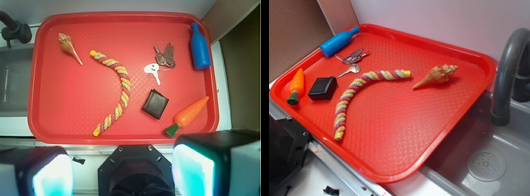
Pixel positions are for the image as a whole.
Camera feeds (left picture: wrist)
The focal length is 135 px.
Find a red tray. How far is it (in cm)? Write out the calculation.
Pixel: (49, 135)
Edges: (30, 78), (214, 78)
Apparent span = 214 − 30 = 184 px
Actual span ≈ 41.7 cm
Distance from the camera = focal length × actual span / apparent span = 135 × 41.7 / 184 = 30.6 cm
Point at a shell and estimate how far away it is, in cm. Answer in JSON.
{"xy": [69, 48], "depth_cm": 29.7}
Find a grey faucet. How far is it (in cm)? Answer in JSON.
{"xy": [15, 29], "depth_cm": 28.9}
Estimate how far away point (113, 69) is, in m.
0.31
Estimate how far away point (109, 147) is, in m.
0.29
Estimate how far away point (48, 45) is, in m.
0.31
